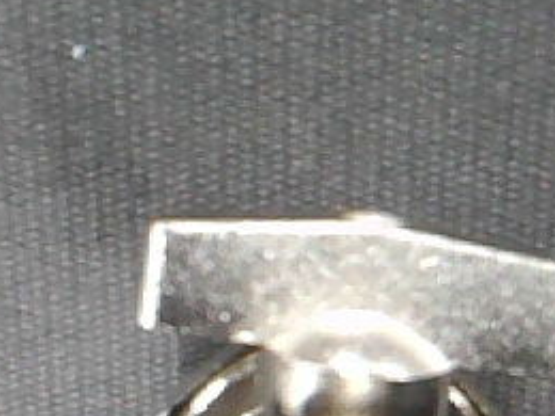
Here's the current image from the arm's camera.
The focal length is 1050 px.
Prompt: Is the spot at pixel (x=489, y=355) nearer to the camera than the spot at pixel (x=359, y=131), or the other way round?
Response: spot at pixel (x=489, y=355)

Prompt: Of the spot at pixel (x=374, y=35) and the spot at pixel (x=398, y=301), which one is farther from the camera?
Response: spot at pixel (x=374, y=35)

Prompt: From the camera's point of view, which is nearer: the spot at pixel (x=304, y=378) or the spot at pixel (x=417, y=13)?
Response: spot at pixel (x=304, y=378)

Prompt: How far does the camera sit from the spot at pixel (x=129, y=109)? (Unit: centimetres) Leave out the unit.
Response: 16.1

Prompt: Tell me how far it is between the spot at pixel (x=398, y=301) and the spot at pixel (x=304, y=378). (Unit: centimetres) Leave out the unit.
Response: 1.3

